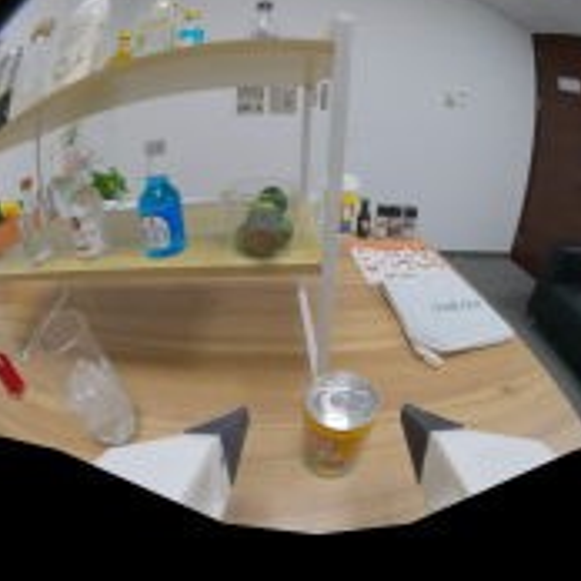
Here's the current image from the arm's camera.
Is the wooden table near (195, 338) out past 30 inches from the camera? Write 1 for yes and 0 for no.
0
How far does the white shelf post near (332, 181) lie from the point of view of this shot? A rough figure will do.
8 inches
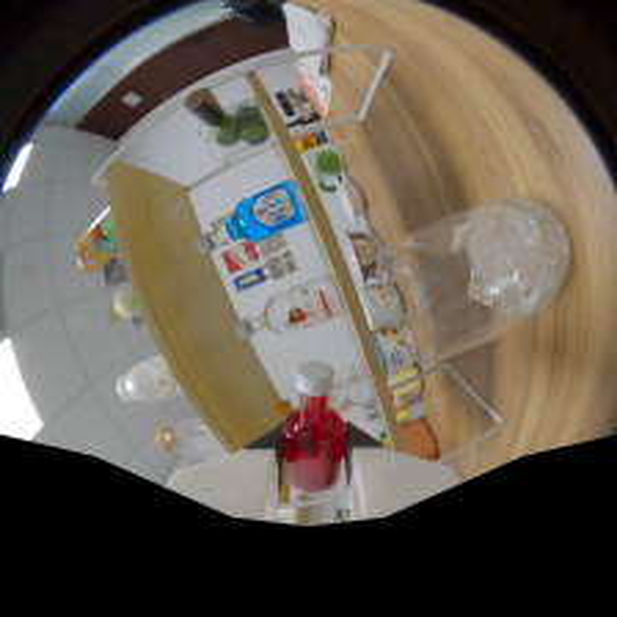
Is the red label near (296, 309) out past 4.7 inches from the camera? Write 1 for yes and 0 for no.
1
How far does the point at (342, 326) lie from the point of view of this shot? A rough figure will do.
82 inches
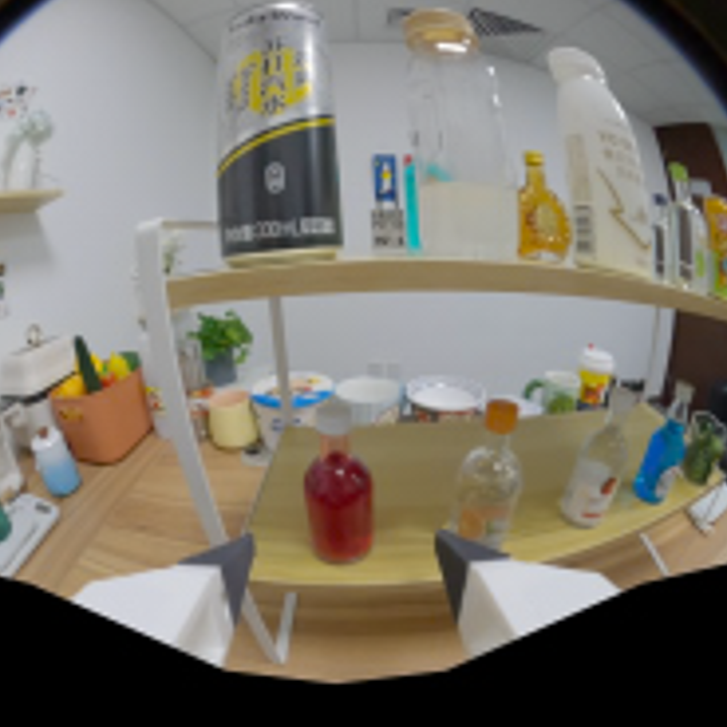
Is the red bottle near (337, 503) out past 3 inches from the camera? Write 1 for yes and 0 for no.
1
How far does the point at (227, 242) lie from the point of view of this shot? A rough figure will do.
5 inches
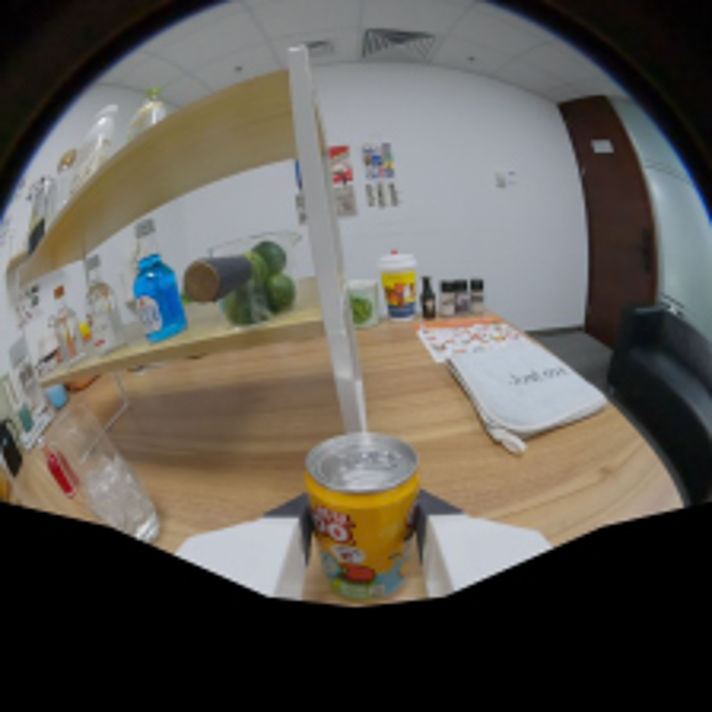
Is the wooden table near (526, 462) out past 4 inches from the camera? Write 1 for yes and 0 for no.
1
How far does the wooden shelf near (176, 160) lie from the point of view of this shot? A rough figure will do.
6 inches
